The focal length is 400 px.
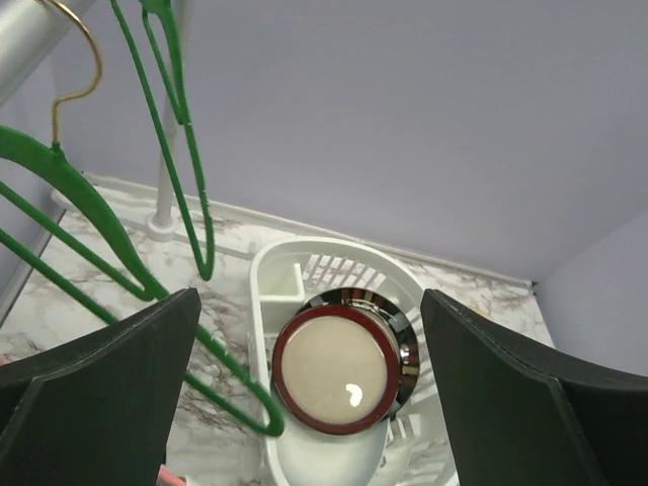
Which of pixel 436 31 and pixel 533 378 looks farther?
pixel 436 31

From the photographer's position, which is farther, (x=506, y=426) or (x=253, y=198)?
(x=253, y=198)

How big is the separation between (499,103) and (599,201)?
0.38 m

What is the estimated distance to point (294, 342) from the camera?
2.050 feet

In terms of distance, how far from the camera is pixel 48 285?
618 millimetres

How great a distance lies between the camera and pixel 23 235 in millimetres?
636

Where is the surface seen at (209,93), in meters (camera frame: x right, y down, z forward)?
(-0.198, -0.259, 0.663)

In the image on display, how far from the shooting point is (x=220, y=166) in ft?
2.57

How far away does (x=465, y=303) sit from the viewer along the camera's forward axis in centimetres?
94.3

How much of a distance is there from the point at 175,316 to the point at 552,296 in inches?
45.46

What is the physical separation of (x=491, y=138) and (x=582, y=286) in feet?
1.70

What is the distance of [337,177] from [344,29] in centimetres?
28.7

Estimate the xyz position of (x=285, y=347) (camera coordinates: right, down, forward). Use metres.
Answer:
(-0.065, 0.155, 0.616)

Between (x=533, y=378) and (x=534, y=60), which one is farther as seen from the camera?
(x=534, y=60)

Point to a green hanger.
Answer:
(152,294)

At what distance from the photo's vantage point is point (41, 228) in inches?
26.59

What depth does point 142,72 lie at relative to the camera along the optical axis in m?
0.63

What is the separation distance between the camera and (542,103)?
0.68 m
